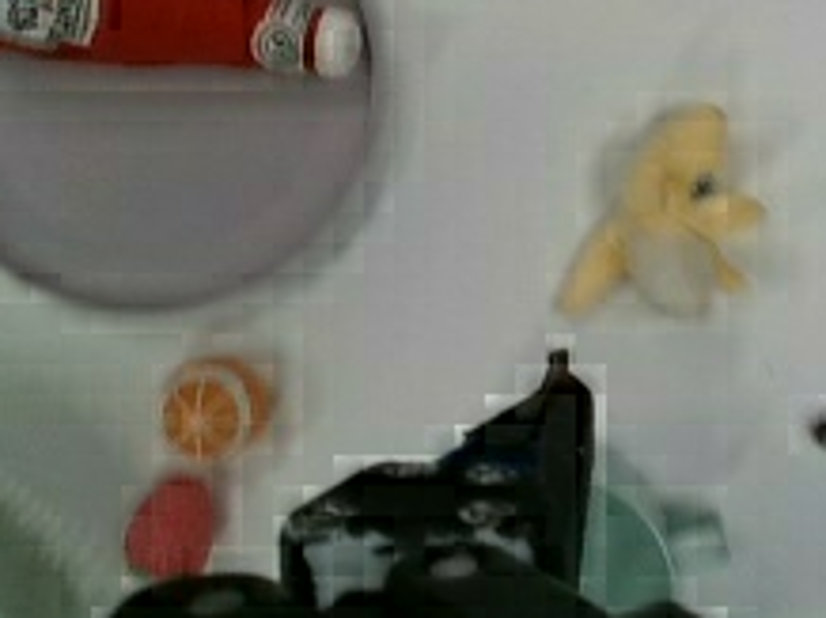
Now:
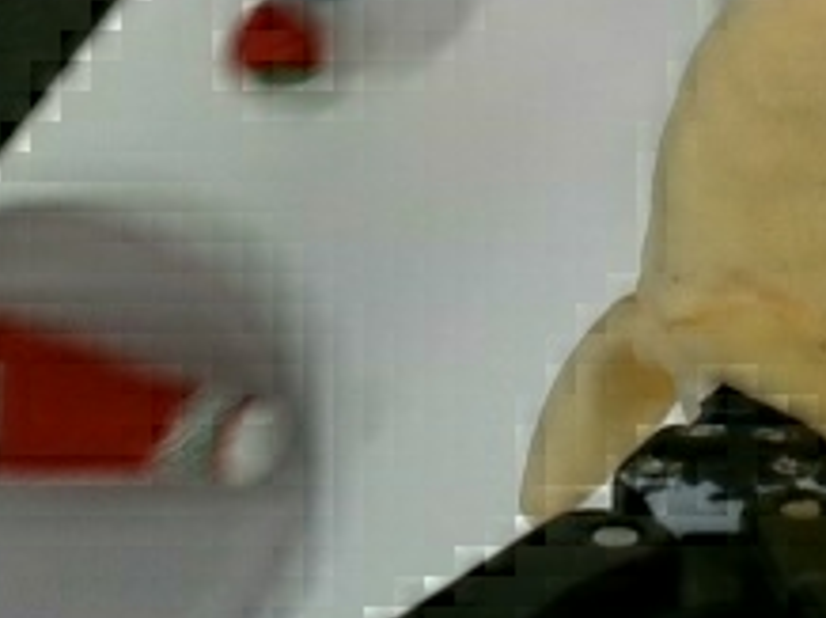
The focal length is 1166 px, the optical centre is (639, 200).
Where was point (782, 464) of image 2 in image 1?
on the gripper
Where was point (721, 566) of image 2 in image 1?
on the gripper
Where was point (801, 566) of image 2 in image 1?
on the gripper
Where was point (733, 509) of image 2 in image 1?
on the gripper
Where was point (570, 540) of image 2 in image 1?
on the gripper
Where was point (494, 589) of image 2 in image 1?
on the gripper
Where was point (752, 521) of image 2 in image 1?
on the gripper
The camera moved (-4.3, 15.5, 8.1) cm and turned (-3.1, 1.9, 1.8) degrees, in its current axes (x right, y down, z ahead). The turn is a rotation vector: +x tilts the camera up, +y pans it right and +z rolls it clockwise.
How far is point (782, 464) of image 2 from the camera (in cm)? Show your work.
Same point in image 1: it moves with the camera, so can't triangulate
Depth by eye ≈ 12.7 cm
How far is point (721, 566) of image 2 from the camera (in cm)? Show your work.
Same point in image 1: it moves with the camera, so can't triangulate
Depth by eye ≈ 10.8 cm
